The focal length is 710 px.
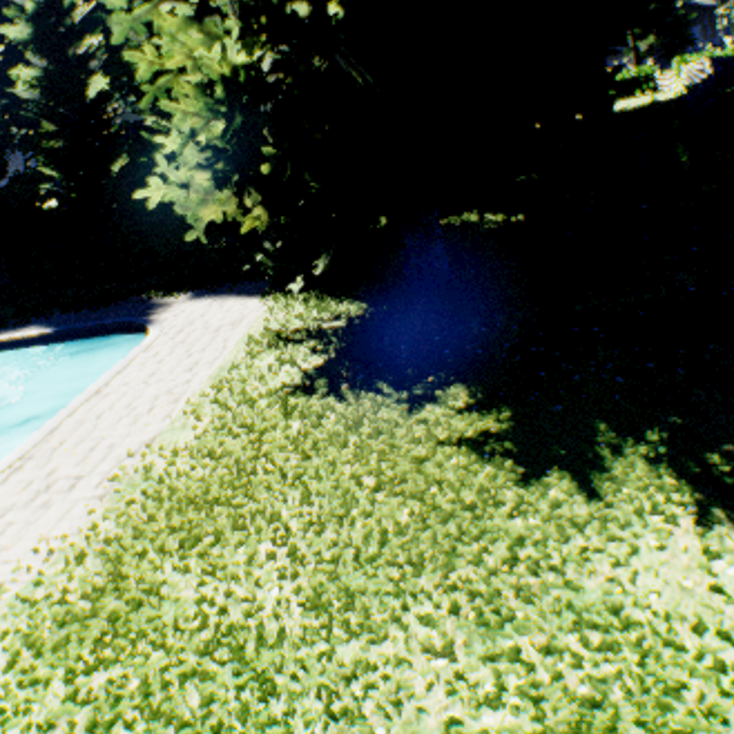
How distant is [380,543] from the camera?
25.6ft

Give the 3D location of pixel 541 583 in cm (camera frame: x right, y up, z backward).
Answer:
(146, -181, -694)

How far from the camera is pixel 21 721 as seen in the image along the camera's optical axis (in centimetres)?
642

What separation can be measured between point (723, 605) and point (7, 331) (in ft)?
64.5

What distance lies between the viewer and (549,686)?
233 inches

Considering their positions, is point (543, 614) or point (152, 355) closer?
point (543, 614)

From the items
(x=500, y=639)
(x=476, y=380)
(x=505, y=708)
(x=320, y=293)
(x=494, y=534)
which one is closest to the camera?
(x=505, y=708)

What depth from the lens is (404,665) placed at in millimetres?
6302

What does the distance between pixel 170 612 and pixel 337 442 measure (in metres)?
3.32

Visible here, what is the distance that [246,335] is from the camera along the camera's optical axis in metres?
15.5

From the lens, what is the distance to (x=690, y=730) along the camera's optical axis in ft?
17.8

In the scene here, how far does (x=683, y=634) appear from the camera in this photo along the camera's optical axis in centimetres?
617

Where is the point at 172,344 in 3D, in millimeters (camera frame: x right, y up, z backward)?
(-4440, 564, -15864)

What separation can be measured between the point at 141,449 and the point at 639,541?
23.1ft

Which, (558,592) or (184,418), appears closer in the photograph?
(558,592)

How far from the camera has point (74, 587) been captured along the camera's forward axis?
26.2 feet

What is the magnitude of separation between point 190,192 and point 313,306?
3.99 m

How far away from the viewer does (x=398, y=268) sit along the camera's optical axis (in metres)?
17.9

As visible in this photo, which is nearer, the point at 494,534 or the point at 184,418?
the point at 494,534

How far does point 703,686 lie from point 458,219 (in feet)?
59.1

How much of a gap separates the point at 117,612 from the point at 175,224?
2344 centimetres

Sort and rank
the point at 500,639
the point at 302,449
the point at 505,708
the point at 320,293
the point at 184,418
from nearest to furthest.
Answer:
the point at 505,708
the point at 500,639
the point at 302,449
the point at 184,418
the point at 320,293

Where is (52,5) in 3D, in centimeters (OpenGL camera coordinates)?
(-1134, 1295, -2274)
